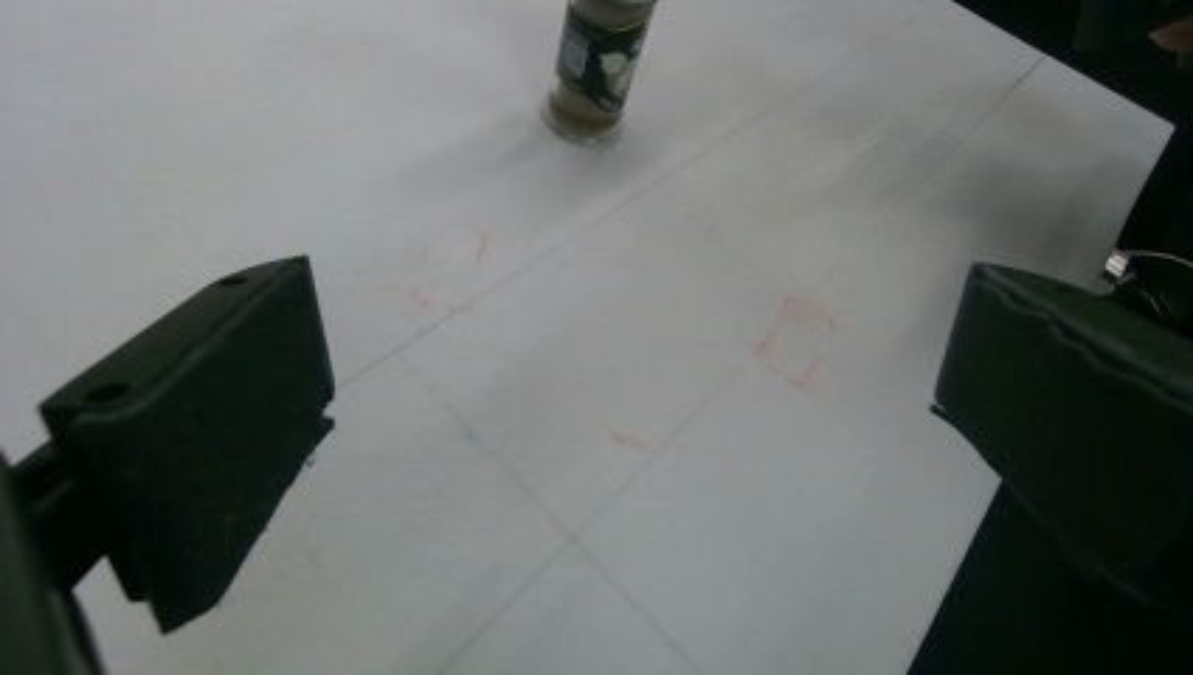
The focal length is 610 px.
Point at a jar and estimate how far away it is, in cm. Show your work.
Pixel: (586, 80)
Edge pixels: (558, 57), (632, 75)
Size in pixels = sqrt((632 - 558)**2 + (75 - 57)**2) = 76 px
Real size ~ 3.4 cm
Distance from the camera = focal length * real size / size in pixels = 610 * 3.4 / 76 = 27.3 cm
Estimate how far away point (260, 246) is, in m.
0.23
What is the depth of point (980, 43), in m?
0.47
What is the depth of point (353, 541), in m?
0.18
